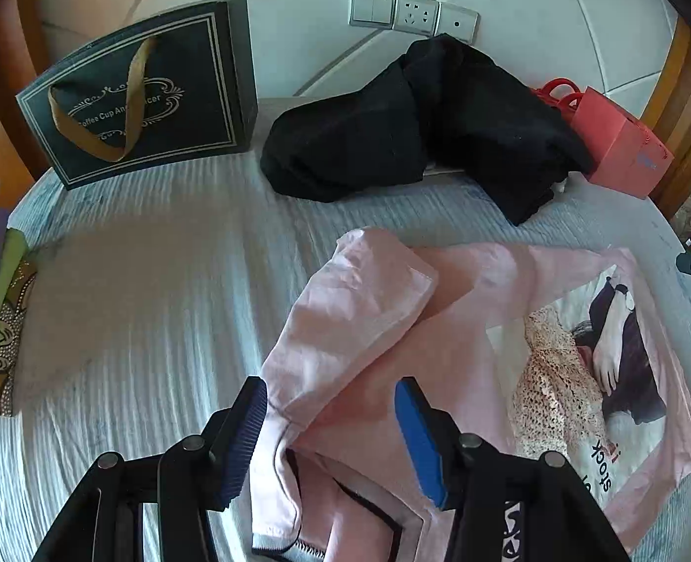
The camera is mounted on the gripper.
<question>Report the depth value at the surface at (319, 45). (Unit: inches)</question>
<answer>18.3</answer>
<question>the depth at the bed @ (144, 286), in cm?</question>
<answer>21.4</answer>
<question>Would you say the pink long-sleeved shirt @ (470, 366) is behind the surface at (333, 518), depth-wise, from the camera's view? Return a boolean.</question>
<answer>true</answer>
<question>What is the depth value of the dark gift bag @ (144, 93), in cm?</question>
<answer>20.6</answer>
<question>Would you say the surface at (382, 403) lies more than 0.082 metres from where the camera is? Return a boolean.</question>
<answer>true</answer>
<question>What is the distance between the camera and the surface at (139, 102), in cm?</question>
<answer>20.8</answer>
